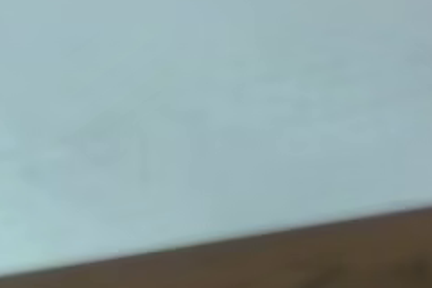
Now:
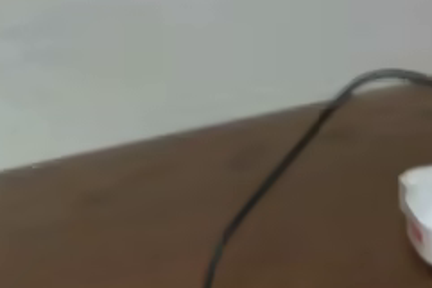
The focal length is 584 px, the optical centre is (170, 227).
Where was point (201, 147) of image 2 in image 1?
[262, 264]
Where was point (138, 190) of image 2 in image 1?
out of view
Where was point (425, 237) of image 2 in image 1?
out of view
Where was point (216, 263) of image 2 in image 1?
out of view
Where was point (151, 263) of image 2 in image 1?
out of view
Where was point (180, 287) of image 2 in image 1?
out of view
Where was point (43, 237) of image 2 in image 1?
out of view
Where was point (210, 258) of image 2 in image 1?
out of view
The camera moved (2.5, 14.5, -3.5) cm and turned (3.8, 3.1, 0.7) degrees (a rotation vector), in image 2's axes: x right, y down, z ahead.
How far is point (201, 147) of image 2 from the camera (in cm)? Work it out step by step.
In image 1: (262, 264)
Lens distortion: small
With the camera's turn undone = (262, 264) rotated by (-3.8, -3.1, -0.7) degrees = (231, 302)
Shift in y = 302 - 147 = 155 px
Pixels from centre = 302 - 227 = 75 px
Depth = (focal length · move down - pixels from centre · move ahead) / shift = (584 · 14.5 - 75 · (-3.5)) / 155 = (8468 - (-262.5)) / 155 = 8730.5 / 155 = 56.3 cm
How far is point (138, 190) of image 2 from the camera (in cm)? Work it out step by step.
In image 1: out of view, so can't triangulate
Depth by eye ≈ 52.4 cm
